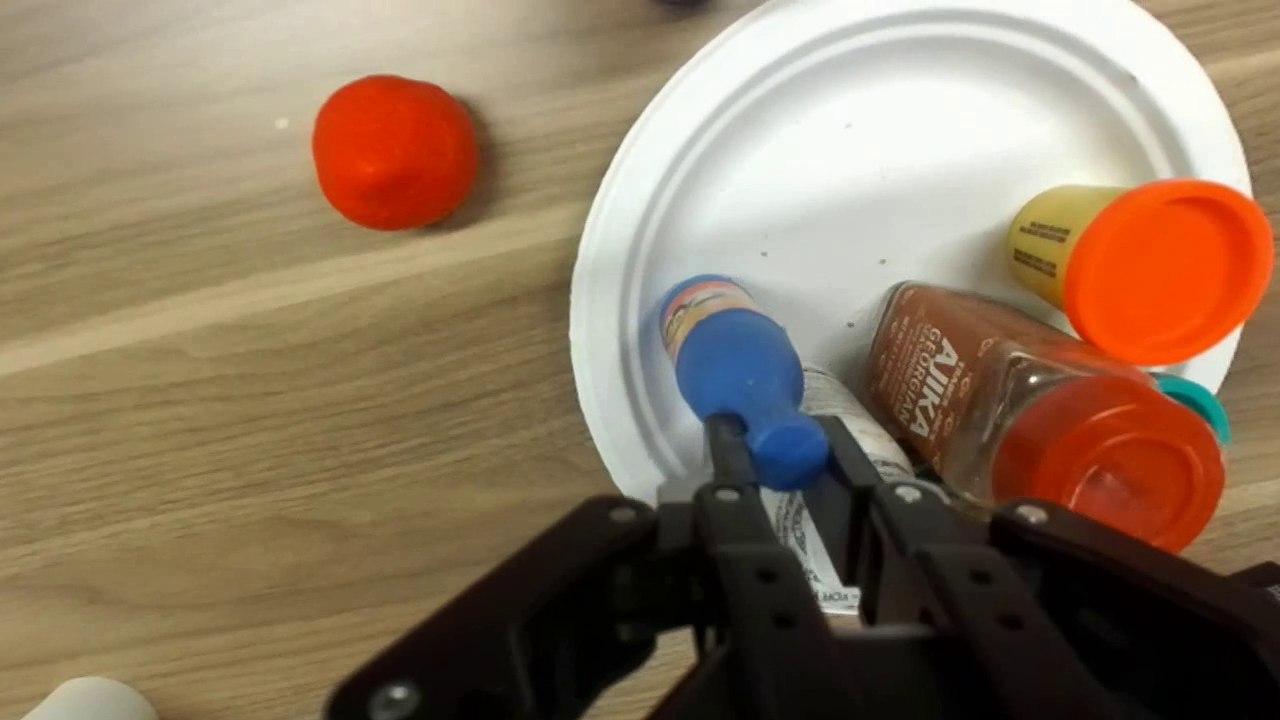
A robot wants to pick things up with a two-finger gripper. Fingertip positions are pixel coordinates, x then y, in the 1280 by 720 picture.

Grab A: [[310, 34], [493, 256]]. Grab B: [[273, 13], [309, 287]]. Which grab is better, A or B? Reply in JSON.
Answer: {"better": "A", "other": "misses"}

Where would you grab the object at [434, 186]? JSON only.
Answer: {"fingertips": [[375, 38], [436, 258]]}

